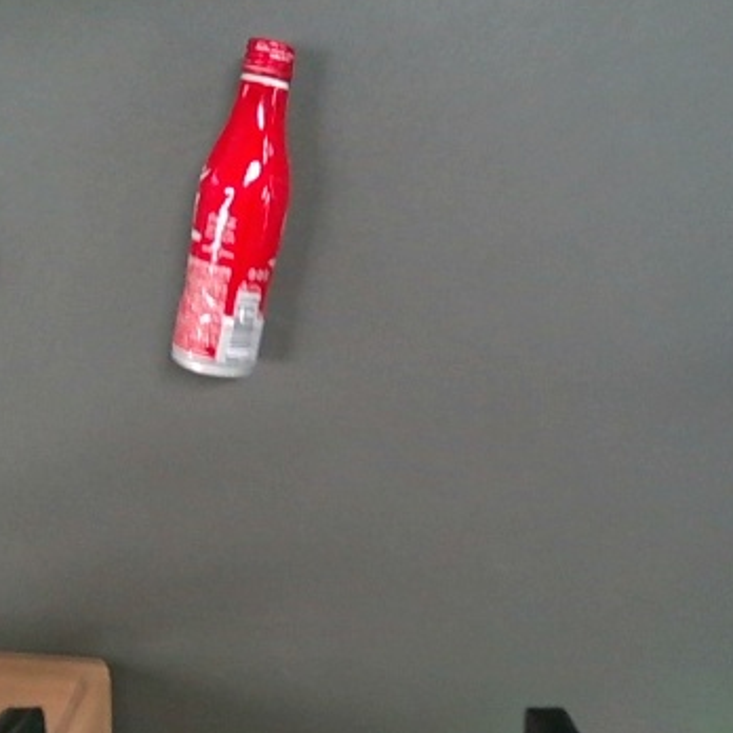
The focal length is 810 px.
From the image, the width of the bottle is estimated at 5.0 cm.
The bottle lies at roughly 44.4 cm from the camera.
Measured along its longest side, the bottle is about 18.5 cm.
